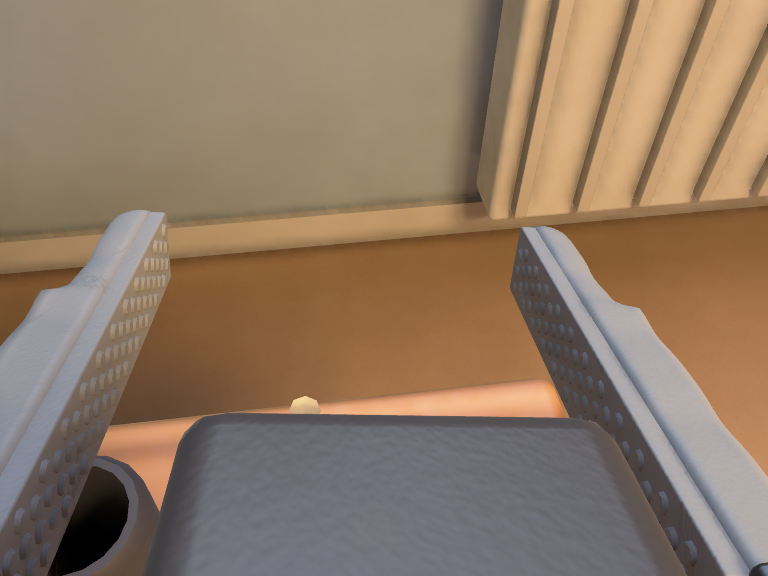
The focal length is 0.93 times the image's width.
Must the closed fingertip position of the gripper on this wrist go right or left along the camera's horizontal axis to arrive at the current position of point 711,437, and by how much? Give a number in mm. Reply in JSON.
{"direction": "right", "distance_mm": 56}

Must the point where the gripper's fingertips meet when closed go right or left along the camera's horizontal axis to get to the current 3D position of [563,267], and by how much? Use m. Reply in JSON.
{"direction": "right", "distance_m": 0.047}

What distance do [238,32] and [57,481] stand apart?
4.005 ft

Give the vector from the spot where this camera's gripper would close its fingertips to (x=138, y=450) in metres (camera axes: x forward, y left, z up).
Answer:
(0.267, 0.141, -0.108)

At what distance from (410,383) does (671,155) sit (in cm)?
64.3

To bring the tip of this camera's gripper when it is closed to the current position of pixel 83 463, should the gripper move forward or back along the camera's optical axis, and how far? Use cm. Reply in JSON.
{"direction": "back", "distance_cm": 6.2}

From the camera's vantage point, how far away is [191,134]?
1347 mm

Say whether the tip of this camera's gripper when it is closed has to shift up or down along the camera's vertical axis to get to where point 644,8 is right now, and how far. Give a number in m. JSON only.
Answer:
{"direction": "up", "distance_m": 0.403}

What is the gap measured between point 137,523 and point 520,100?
101.7 cm

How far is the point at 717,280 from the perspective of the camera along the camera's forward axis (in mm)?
1542

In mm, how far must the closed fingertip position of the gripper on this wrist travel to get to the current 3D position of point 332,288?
1343

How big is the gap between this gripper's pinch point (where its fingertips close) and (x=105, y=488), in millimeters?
238

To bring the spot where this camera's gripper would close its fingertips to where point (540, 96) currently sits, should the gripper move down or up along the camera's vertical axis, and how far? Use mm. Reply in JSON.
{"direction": "up", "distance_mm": 298}

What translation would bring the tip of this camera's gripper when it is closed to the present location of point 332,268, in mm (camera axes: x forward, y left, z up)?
(1378, 103, 34)

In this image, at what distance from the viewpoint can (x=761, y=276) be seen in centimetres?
155.2

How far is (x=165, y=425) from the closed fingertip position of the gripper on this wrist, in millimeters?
321

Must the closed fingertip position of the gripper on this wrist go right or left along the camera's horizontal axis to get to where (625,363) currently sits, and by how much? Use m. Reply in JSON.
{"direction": "right", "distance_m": 0.049}

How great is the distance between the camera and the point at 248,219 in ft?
4.963

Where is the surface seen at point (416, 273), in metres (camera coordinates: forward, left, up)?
(1.540, -0.070, 0.031)

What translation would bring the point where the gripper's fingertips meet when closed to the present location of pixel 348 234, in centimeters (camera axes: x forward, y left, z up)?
(141.0, 6.9, 11.0)
